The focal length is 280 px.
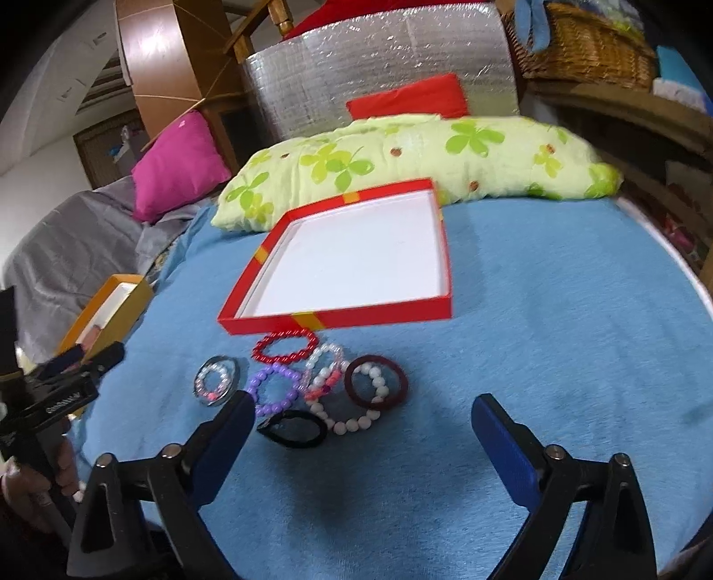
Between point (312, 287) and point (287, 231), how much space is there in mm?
193

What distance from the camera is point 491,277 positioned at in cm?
26.5

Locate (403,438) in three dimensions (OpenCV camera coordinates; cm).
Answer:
(3.0, 8.7, 17.7)

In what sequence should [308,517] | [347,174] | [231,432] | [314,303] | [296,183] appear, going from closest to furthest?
[231,432], [308,517], [314,303], [347,174], [296,183]

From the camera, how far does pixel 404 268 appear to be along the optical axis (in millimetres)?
303

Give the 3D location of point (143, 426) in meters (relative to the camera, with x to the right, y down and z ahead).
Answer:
(-0.278, 0.142, 0.244)

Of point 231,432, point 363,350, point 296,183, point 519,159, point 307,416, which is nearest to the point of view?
point 231,432

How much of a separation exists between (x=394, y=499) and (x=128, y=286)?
73.1 centimetres

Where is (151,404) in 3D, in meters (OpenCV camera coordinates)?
(-0.272, 0.117, 0.265)

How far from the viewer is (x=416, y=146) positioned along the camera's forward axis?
38.8 cm

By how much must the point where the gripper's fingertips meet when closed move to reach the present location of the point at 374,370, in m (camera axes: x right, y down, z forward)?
(0.009, 0.008, 0.085)

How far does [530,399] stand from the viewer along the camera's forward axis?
0.165m

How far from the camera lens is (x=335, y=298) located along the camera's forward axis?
0.981ft

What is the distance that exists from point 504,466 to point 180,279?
2.112 ft

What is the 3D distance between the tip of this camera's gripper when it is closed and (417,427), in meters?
0.077

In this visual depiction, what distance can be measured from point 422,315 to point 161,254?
2.405 feet

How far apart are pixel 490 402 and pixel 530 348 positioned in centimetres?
13.0

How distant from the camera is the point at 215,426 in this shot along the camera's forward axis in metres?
0.076

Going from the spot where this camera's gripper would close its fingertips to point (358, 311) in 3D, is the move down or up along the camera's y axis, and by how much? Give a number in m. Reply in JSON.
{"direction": "up", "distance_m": 0.039}

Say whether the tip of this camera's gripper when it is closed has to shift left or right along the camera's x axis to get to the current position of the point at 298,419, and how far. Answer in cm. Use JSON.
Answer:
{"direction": "left", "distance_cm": 5.3}

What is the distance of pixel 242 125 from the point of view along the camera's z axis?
846 mm

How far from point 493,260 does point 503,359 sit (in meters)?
0.137

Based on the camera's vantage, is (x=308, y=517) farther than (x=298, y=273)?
No

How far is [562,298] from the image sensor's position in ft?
0.721

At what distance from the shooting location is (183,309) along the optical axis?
0.402 meters

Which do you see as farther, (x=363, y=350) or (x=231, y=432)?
(x=363, y=350)

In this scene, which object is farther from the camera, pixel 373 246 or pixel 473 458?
pixel 373 246
